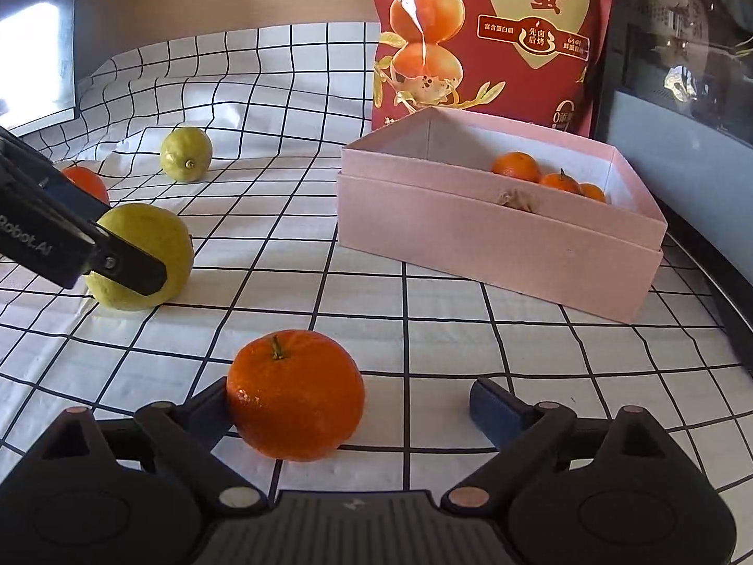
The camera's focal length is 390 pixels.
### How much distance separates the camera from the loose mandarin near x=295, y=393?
Roughly 11.1 cm

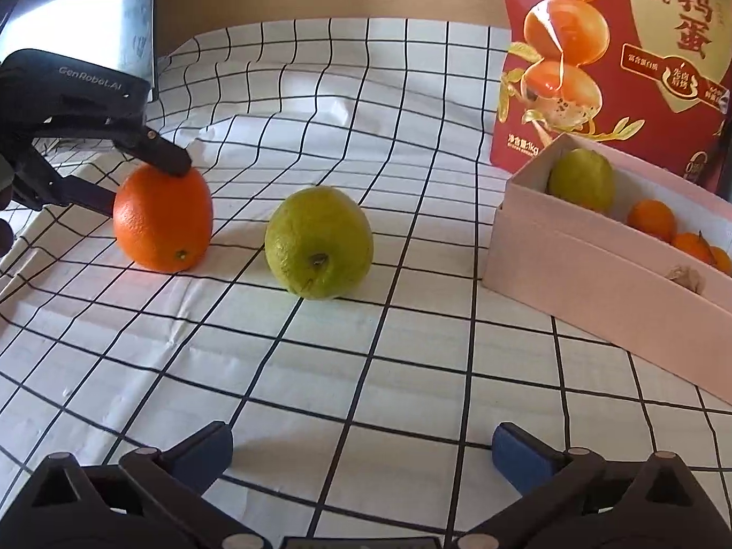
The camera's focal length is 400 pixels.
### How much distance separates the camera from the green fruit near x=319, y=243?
Roughly 18.5 cm

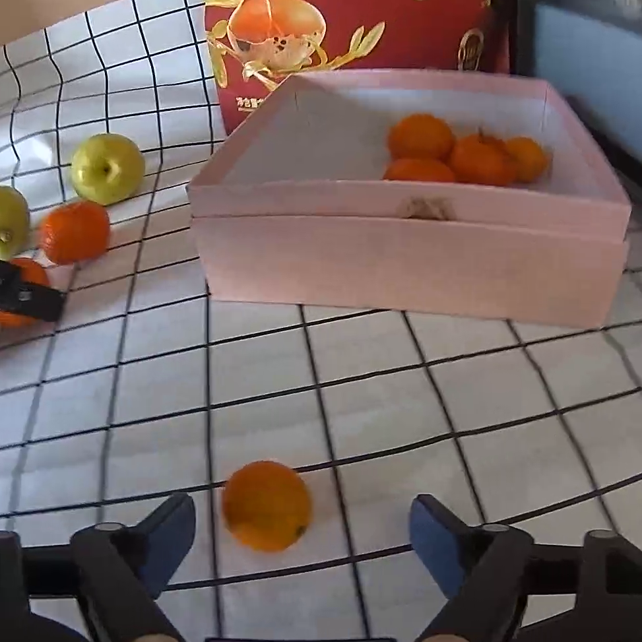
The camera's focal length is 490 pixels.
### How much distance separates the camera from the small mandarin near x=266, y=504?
Roughly 14.9 cm

